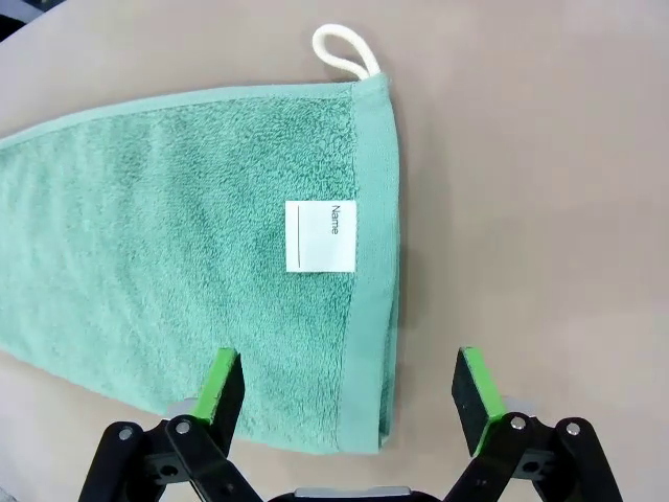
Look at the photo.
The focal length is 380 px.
1. Depth of the spot at pixel (381, 334) from the viewer, in centimetres? Digits only.
16.9
2. Which one is less deep in the scene, the spot at pixel (635, 154) or the spot at pixel (108, 167)?
spot at pixel (635, 154)
3. What is the depth value of the spot at pixel (543, 355), in centimetres? Digits only.
16.6
4. What distance is the white name tag located at (321, 236) from the camera at, in centimetres? Digits only.
17.1
5. Is the spot at pixel (525, 100) further away from the camera than the spot at pixel (292, 437)?
Nope
6. The spot at pixel (563, 372) is how far from the camera, in centimetres? Digits only.
16.6
7. How far from the spot at pixel (108, 167) is the white name tag located at (321, 236), in centimetres? Digits only.
13.3
